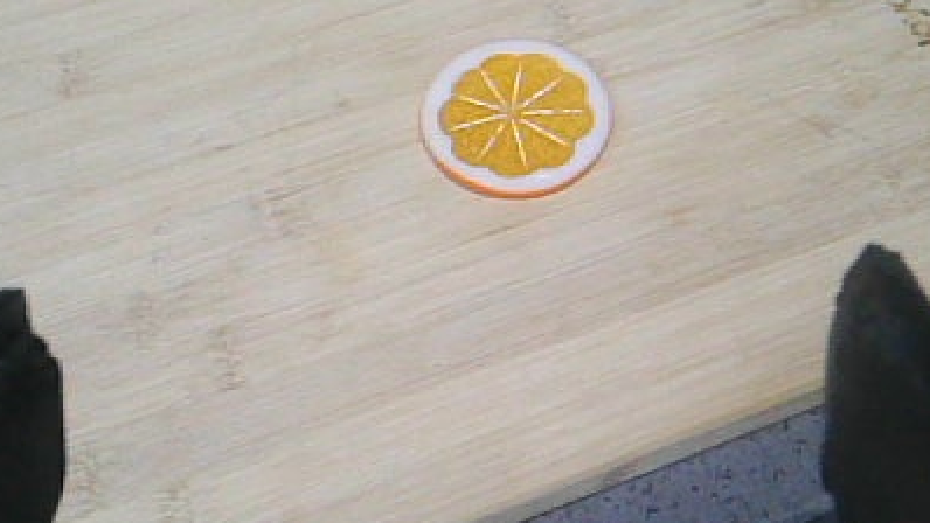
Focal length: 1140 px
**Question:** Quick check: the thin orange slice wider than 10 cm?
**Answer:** No

